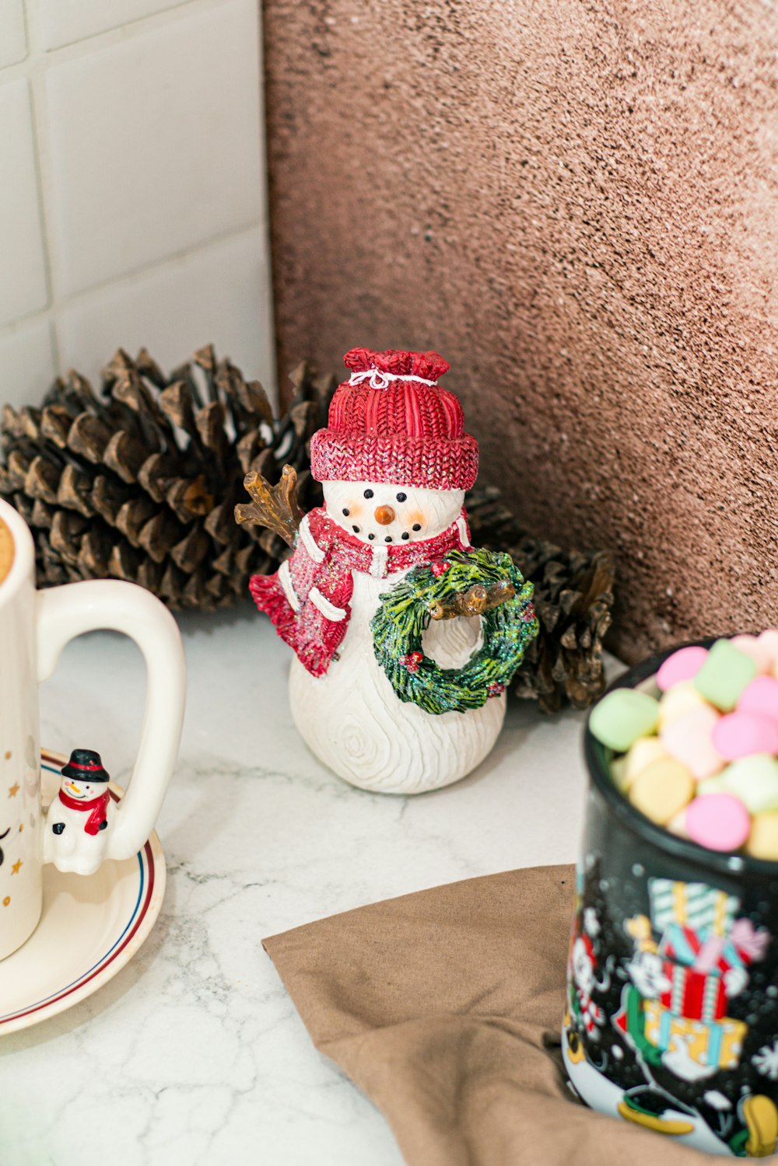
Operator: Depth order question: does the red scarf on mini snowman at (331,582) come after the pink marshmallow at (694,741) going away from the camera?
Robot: Yes
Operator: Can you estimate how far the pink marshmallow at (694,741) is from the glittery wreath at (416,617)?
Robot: 12.8 cm
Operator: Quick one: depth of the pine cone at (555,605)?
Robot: 64.6 cm
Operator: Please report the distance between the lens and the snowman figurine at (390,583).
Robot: 60.2 cm
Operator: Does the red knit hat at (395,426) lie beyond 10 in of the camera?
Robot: Yes
